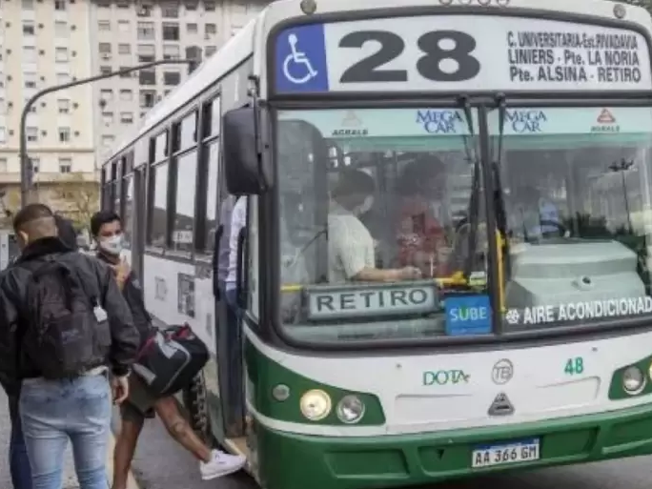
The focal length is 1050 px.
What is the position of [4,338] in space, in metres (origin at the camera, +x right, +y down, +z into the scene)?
(-1.38, 0.41, 4.49)

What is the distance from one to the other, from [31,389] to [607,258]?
3119 mm

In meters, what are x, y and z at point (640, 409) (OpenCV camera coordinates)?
(1.68, 0.88, 5.70)

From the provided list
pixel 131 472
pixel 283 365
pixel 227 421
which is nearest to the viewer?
pixel 283 365

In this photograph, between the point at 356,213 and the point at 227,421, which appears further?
the point at 227,421

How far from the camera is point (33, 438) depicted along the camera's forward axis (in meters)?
4.60

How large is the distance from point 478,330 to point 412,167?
0.91m

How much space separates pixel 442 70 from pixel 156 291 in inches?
191

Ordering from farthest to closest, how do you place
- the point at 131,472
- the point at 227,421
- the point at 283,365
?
the point at 131,472 → the point at 227,421 → the point at 283,365

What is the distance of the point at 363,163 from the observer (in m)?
5.44

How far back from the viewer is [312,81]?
5.43 meters

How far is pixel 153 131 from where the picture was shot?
10.2 m

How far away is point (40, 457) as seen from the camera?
4.62 metres

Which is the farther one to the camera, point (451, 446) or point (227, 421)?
point (227, 421)

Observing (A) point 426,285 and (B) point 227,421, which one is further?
(B) point 227,421

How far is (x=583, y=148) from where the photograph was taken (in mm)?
5769

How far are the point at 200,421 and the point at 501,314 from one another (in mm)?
3310

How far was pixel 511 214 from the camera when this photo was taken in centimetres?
556

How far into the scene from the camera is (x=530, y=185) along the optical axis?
5.63 metres

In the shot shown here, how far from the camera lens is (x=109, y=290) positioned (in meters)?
4.70

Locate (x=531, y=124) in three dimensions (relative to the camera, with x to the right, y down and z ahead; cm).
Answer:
(109, -64, 565)

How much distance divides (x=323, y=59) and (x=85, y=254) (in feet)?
5.35

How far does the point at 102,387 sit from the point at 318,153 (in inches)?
64.8
